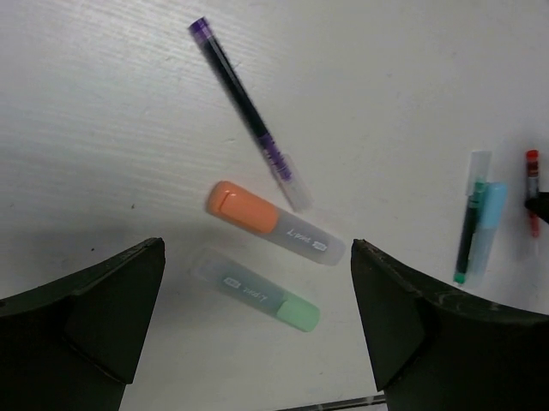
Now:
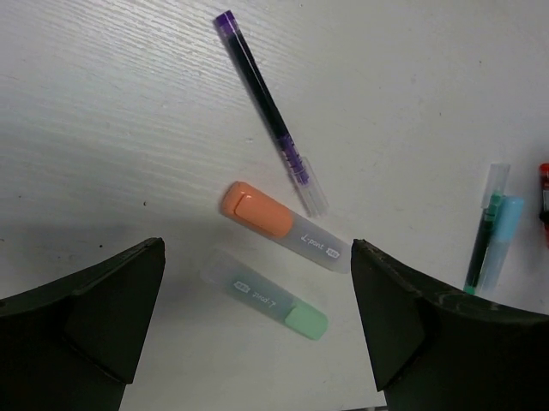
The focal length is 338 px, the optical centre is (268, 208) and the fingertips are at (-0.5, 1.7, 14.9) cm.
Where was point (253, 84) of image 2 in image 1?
[232, 87]
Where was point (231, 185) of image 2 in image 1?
[215, 184]
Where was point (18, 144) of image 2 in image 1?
[7, 155]
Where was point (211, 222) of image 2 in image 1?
[198, 221]
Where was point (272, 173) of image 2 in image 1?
[255, 171]
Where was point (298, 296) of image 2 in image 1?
[288, 290]
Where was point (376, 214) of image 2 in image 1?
[361, 206]
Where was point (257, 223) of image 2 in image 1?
[243, 220]
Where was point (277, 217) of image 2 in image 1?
[262, 213]
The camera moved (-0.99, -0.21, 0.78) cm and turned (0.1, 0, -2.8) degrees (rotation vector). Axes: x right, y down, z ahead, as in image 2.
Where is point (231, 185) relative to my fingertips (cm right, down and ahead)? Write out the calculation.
In image 1: (215, 184)
Lens distortion: small, but there's too little parallax to triangulate reliably
Estimated depth ≈ 21.5 cm
Right of the camera = (x − centre x) × depth ÷ focal length = (231 − 268) × 21.5 ÷ 338 = -2.4 cm
Down from the camera = (y − centre y) × depth ÷ focal length = (185 − 208) × 21.5 ÷ 338 = -1.5 cm
Offset = (right, down, depth) − fingertips = (-2.4, -1.5, 21.5) − (-0.5, 1.7, 14.9) = (-1.9, -3.2, 6.6) cm
Would the fingertips close on that exact spot? no
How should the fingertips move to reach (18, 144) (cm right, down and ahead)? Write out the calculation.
In image 1: (7, 155)
Lens distortion: small
With the camera's turn undone = (7, 155) rotated by (-0.1, 0, 2.8) degrees = (10, 143)
Disparity in x = 10 − 18 = -8 px, too small to triangulate
Estimated depth ≈ 16.4 cm
Right of the camera ≈ -12.3 cm
Down from the camera ≈ -3.2 cm
Offset = (right, down, depth) − fingertips = (-12.3, -3.2, 16.4) − (-0.5, 1.7, 14.9) = (-11.8, -4.9, 1.5) cm
Would the fingertips close on that exact spot? no
